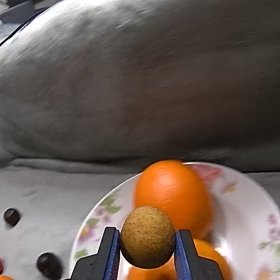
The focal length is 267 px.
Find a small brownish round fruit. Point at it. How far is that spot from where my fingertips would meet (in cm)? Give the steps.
Where the fingertips would meet: at (145, 242), depth ≈ 12.9 cm
Small brownish round fruit: at (146, 237), depth ≈ 11.2 cm
Forward = object depth − fingertip depth = 11.2 − 12.9 = -1.7 cm
Right of the fingertips ≈ 0.0 cm
Down from the fingertips ≈ -0.7 cm
Straight-line distance = √(forward² + right² + down²) = √((-1.7)² + 0.0² + (-0.7)²) = 1.8 cm
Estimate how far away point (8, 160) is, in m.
0.423
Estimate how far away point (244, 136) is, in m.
0.239
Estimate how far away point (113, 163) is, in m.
0.337
